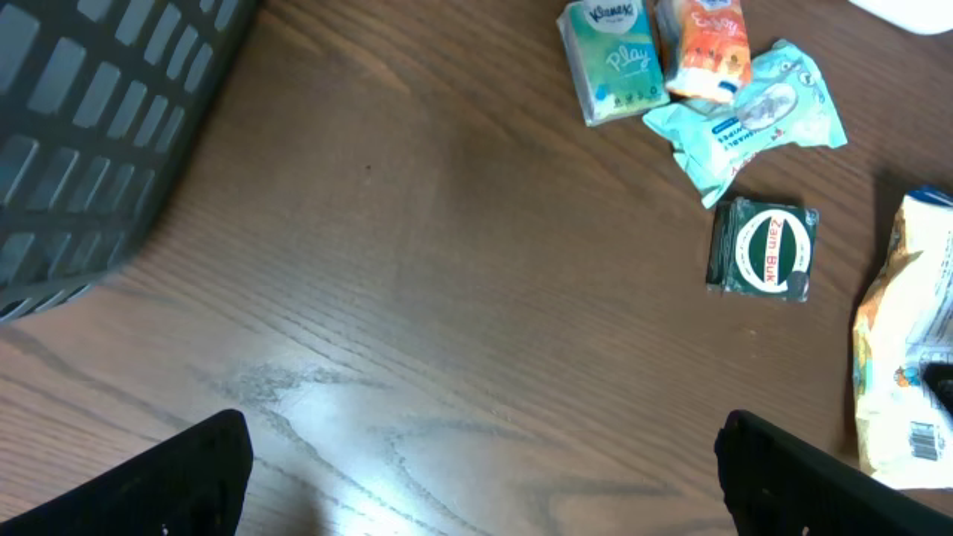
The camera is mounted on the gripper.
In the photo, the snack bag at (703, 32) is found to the right of the gripper.
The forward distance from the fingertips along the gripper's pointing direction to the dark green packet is 22.9 cm.
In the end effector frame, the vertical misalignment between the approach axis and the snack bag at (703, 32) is 7.3 cm up.
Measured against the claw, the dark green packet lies right.
